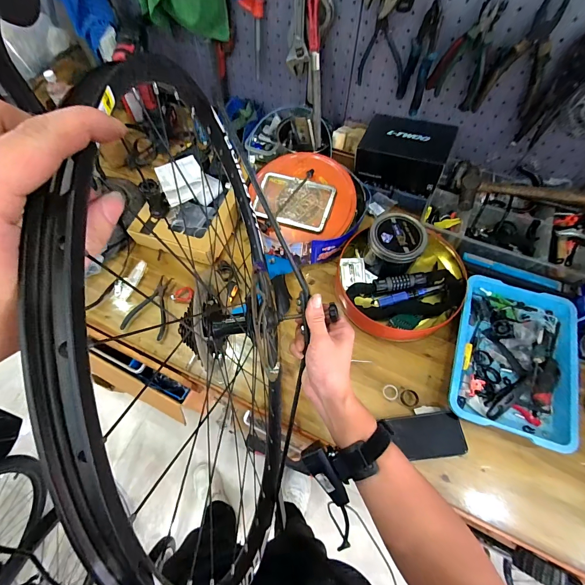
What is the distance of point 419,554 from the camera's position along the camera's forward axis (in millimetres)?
303

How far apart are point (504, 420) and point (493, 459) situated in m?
0.079

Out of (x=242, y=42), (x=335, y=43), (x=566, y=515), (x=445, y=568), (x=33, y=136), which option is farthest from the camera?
(x=242, y=42)

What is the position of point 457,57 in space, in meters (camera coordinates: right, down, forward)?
(0.321, -0.457, 0.648)

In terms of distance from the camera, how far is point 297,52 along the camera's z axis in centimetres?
76.8

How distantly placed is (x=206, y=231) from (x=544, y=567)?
0.938m

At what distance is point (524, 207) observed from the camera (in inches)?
33.11

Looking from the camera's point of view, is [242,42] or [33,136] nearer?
[33,136]

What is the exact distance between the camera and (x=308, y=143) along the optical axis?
2.807 ft

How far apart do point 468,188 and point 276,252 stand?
0.475m

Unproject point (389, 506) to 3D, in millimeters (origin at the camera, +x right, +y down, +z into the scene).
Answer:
(101, 226, 325)

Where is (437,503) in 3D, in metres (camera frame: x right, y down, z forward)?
(0.149, 0.218, 0.319)

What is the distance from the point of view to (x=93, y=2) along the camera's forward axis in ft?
2.863

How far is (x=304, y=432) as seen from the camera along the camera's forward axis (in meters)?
0.627

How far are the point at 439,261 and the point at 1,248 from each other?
79.9 cm

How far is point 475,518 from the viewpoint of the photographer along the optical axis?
1.856 feet

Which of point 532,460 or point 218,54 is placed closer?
point 532,460

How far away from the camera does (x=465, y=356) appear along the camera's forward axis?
2.177 feet

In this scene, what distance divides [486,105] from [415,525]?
32.64 inches

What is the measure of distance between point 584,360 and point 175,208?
99.4 cm

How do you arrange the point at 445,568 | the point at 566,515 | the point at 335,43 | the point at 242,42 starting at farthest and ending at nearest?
the point at 242,42 > the point at 335,43 > the point at 566,515 > the point at 445,568

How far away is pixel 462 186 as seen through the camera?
0.778 meters

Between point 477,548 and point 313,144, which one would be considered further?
point 313,144
